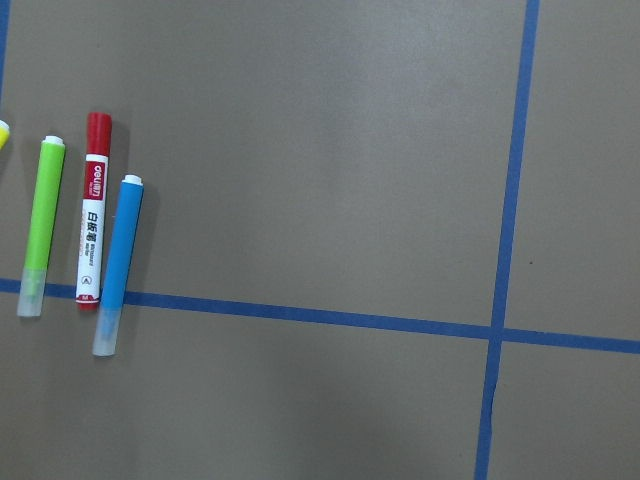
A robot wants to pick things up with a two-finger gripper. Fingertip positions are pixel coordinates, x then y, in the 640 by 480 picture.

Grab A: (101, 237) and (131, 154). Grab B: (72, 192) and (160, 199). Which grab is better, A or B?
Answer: B

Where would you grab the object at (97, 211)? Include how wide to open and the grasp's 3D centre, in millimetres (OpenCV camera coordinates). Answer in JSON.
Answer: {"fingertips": [[72, 233], [151, 237]], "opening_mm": 59, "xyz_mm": [-156, -2, 344]}

